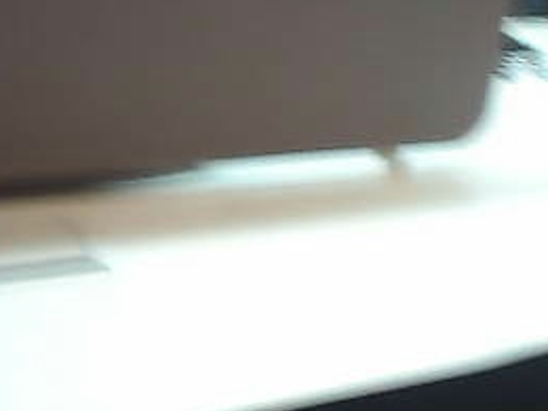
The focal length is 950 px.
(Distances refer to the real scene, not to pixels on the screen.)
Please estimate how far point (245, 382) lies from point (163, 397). Approximately 1.9 in.
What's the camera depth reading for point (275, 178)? Approximately 33.6 in.
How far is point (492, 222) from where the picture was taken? Approximately 30.8 in.
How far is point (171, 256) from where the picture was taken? Approximately 26.6 in.
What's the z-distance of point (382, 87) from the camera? Approximately 33.3 in.
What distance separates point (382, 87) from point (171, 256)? Approximately 10.9 in.
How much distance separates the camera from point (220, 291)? Approximately 24.6 in.
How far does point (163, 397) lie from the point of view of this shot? Approximately 19.6 in.
